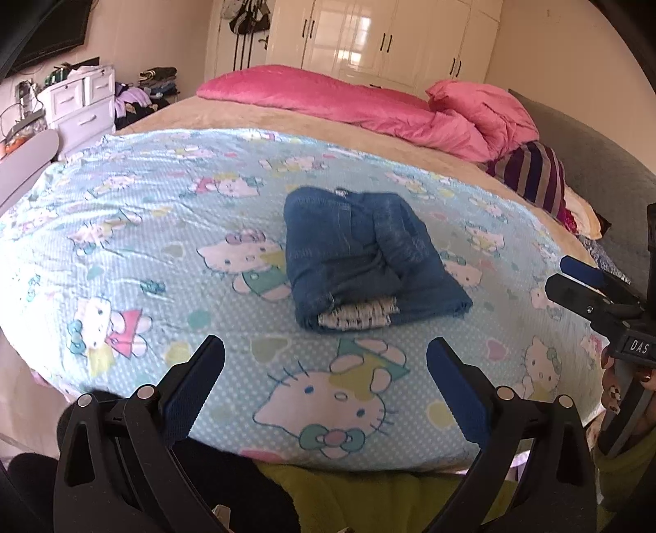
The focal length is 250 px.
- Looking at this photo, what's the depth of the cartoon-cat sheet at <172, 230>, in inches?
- 10.7 inches.
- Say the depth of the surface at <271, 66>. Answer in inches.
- 40.5 inches.
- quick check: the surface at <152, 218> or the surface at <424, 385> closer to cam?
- The surface at <424, 385>.
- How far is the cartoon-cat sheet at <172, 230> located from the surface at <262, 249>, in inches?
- 4.9 inches.
